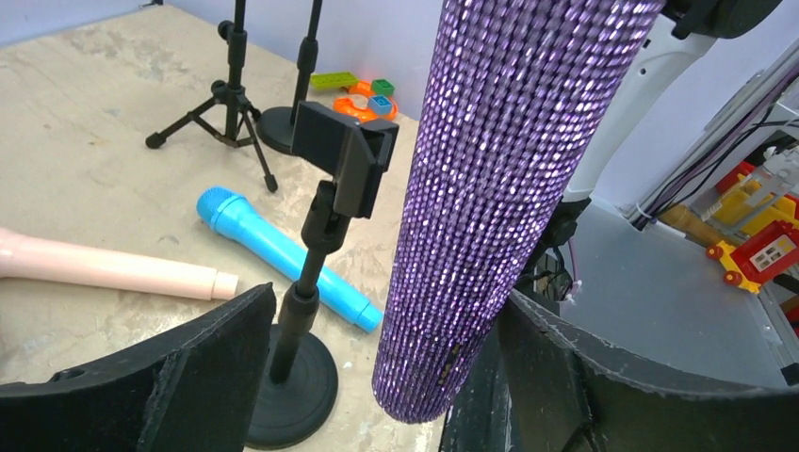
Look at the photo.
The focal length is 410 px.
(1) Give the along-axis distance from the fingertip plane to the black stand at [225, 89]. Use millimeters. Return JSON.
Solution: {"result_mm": 365}
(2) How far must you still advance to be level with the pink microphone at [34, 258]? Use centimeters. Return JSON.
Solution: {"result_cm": 12.3}
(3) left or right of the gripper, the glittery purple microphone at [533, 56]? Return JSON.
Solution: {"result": "right"}
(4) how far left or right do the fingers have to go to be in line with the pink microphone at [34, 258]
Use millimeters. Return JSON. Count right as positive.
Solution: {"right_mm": -299}
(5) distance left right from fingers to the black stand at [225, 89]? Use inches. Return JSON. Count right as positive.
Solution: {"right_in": -8.1}
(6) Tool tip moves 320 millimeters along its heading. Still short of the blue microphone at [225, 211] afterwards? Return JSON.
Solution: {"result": false}
